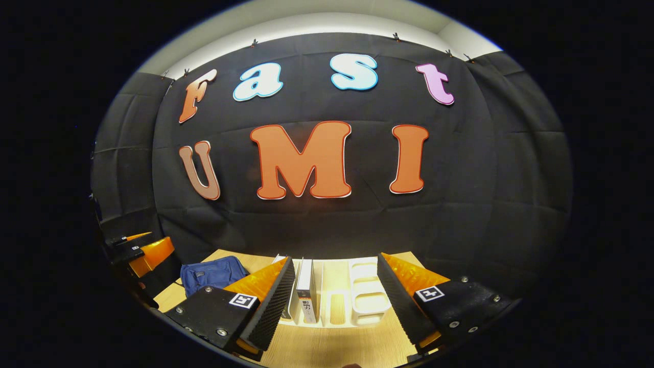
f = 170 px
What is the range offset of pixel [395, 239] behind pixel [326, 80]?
Estimated 196 millimeters.

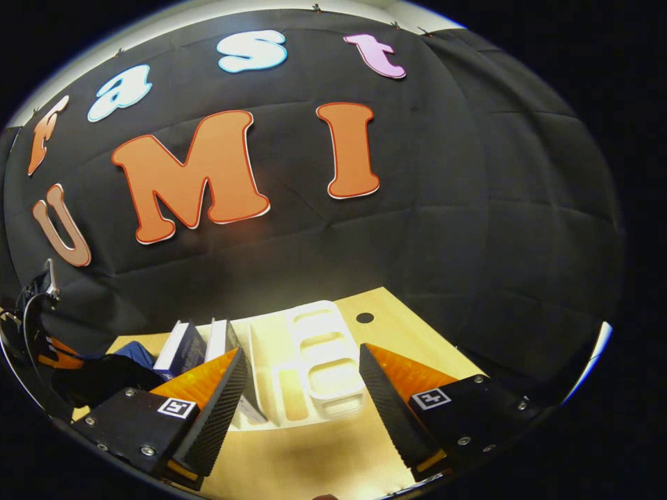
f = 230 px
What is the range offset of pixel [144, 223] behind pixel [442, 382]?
Estimated 302 millimeters.

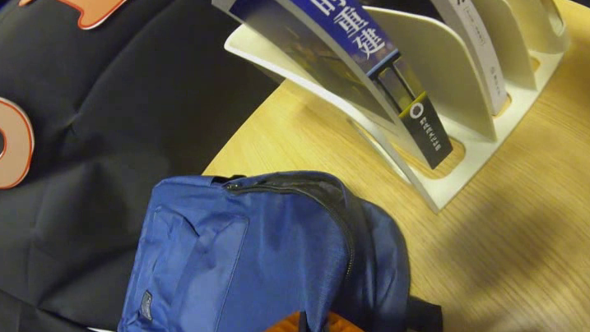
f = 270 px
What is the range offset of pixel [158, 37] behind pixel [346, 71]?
Estimated 195 millimeters.

